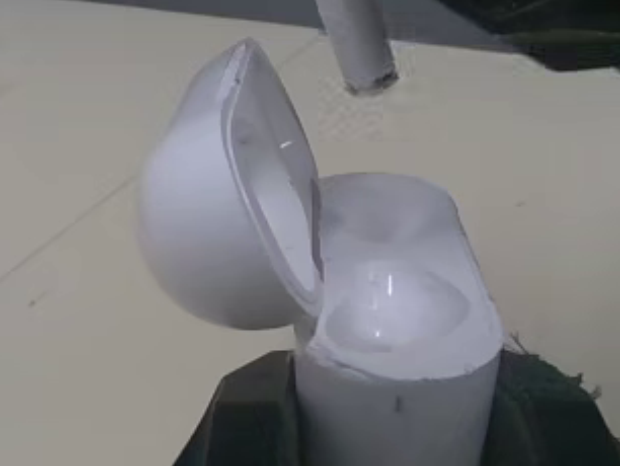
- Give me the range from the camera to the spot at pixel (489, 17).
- 74 millimetres
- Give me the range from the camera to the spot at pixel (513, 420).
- 73 millimetres
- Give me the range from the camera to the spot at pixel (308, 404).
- 78 millimetres
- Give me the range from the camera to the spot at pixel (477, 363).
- 73 millimetres
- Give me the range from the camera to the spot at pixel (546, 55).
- 83 millimetres
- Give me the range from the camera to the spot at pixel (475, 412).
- 75 millimetres
